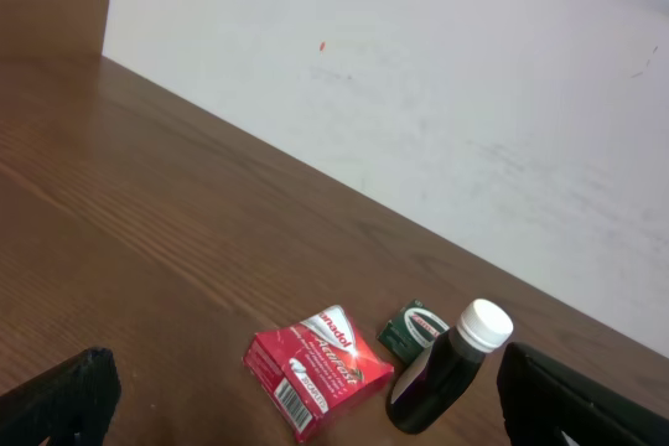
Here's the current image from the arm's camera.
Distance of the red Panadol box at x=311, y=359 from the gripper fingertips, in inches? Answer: about 7.3 in
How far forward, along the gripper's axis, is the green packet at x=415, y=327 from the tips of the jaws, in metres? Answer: about 0.214 m
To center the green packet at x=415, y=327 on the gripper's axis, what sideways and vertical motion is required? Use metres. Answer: right: 0.105 m, down: 0.171 m
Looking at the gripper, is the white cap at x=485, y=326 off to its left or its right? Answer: right
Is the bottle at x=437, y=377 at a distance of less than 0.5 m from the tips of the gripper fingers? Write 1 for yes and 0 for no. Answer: 1
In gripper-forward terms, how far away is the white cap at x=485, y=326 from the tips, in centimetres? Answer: about 13.1 cm
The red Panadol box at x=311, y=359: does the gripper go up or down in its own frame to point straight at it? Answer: down
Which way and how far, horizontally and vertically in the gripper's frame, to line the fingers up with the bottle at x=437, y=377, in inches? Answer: right: 3.8 in, down: 5.6 in
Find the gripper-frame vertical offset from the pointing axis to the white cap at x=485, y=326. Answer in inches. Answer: down: 3.9 in
